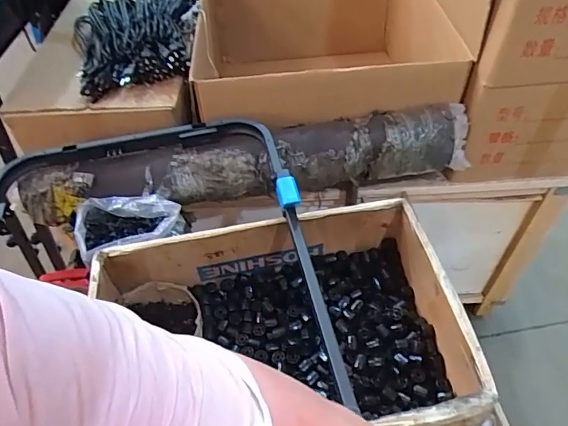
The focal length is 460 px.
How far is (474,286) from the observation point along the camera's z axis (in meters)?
1.427

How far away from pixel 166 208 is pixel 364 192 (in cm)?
46.8

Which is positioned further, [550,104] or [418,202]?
[418,202]

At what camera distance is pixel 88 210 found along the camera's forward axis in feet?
2.776

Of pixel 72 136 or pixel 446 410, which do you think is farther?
pixel 72 136

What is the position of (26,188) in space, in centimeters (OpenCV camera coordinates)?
(-47.7, -4.5, 84.5)

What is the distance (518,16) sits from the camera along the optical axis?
0.742 m

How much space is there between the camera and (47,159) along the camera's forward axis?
0.842m

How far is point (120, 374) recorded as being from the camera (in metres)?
0.237

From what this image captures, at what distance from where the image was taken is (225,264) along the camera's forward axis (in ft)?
2.642

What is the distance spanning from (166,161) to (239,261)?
234 mm

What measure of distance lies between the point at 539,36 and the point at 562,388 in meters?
1.135

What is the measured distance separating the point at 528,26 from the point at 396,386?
0.624 metres

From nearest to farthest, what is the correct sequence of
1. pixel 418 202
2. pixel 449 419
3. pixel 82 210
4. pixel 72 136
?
1. pixel 449 419
2. pixel 82 210
3. pixel 72 136
4. pixel 418 202

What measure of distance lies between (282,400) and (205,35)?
998 millimetres

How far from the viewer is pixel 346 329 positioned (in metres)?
0.742

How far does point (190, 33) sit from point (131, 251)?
58.5 centimetres

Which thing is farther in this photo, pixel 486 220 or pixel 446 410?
pixel 486 220

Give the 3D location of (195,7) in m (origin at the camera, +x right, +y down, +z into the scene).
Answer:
(-0.206, -0.480, 1.065)

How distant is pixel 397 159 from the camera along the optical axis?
2.993 ft

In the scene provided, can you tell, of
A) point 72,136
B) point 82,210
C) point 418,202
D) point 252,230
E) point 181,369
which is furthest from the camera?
point 418,202

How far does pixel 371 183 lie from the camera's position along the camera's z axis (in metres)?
1.051

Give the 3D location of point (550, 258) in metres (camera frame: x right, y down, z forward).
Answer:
(0.931, 0.158, 1.596)
